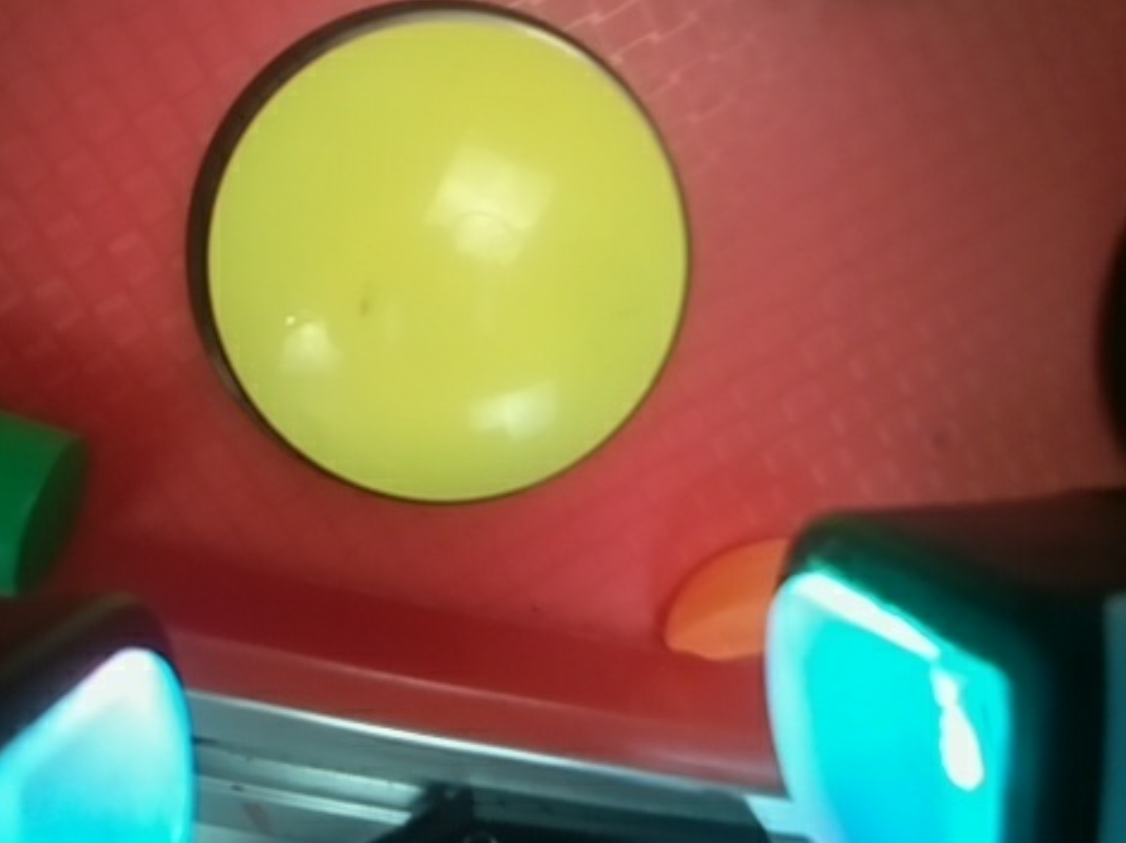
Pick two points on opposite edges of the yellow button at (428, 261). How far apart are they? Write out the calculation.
True span: about 7.3 cm
Endpoints: (265, 425), (614, 76)
Apparent span = sqrt((614 - 265)^2 + (425 - 76)^2) = 494 px
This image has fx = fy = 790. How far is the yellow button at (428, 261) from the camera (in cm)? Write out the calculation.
Distance = focal length * true span / apparent span = 790 * 7.3 / 494 = 11.7 cm
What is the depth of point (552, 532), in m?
0.160
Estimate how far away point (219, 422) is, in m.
0.148
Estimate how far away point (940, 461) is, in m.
0.169
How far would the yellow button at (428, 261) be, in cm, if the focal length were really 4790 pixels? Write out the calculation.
Distance = focal length * true span / apparent span = 4790 * 7.3 / 494 = 70.8 cm
